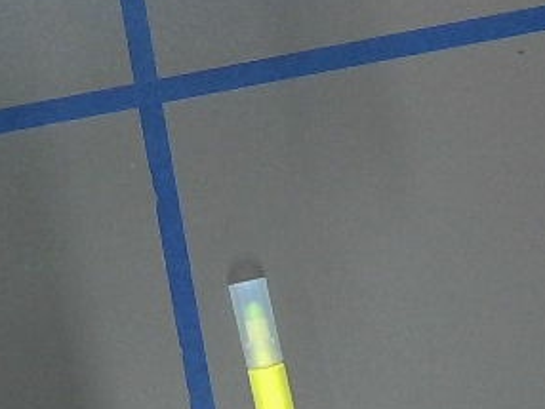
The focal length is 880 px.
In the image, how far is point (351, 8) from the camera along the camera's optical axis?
14.79 inches

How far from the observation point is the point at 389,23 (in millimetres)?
376

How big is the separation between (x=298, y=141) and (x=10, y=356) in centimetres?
15.1

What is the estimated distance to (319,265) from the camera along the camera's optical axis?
0.368m

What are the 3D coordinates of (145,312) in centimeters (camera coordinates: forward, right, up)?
(36.3, -5.3, -4.5)

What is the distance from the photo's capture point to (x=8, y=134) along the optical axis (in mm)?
364

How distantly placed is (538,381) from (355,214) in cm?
10.2

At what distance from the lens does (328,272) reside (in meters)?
0.368

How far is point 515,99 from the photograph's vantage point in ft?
1.237

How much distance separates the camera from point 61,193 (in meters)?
0.364

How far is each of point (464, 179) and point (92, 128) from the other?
0.155 m

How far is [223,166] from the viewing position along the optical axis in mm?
369

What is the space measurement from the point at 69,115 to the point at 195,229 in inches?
2.81

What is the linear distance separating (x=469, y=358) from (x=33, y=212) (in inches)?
7.53

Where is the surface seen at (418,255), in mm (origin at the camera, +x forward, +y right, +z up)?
(371, 60, -22)

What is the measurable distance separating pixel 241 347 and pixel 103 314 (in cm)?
5.9

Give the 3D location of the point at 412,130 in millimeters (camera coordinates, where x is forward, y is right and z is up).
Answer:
(374, 57, 30)

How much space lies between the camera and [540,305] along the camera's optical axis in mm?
372
